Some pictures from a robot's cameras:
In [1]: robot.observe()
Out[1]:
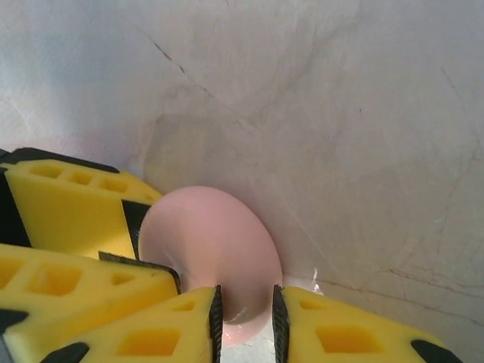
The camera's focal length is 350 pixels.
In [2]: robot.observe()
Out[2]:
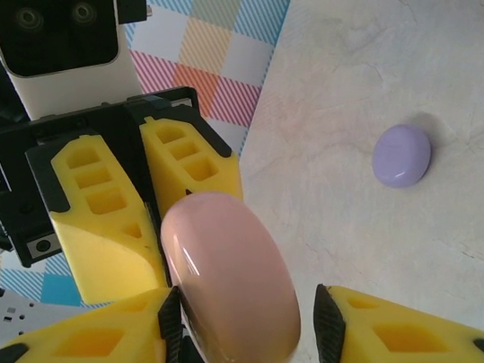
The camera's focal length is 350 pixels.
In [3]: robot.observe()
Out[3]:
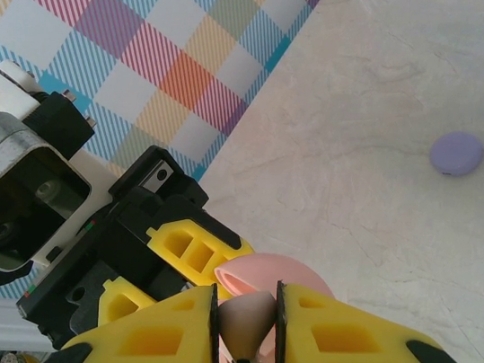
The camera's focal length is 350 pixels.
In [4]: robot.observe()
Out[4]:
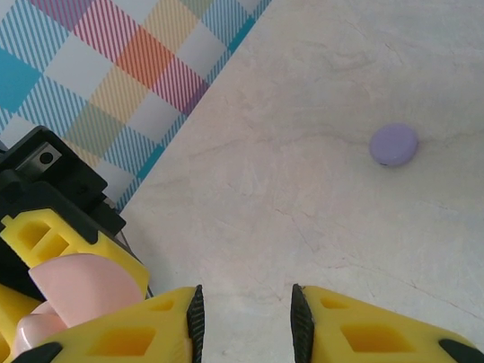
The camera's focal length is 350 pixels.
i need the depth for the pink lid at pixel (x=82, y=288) about 108 mm
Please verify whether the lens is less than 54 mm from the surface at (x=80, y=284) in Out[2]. no
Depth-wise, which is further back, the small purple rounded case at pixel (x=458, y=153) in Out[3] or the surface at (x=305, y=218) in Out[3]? the surface at (x=305, y=218) in Out[3]
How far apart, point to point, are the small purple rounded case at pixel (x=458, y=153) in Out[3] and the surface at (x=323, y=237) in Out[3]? about 185 mm
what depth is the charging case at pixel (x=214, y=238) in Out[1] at about 94 mm
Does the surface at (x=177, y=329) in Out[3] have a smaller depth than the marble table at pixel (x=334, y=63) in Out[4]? yes
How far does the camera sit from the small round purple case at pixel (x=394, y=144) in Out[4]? about 375 mm
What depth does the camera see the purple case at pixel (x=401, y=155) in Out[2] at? about 256 mm
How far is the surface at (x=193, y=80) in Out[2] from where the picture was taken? about 691 mm
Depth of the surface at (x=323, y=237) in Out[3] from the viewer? about 463 mm
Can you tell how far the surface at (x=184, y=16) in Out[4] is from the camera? about 693 mm
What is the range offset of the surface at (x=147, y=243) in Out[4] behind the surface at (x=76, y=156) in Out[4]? about 447 mm
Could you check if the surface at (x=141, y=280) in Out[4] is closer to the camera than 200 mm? yes
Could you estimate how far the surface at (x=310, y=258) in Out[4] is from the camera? about 405 mm
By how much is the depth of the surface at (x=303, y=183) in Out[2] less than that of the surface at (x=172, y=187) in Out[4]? 215 mm
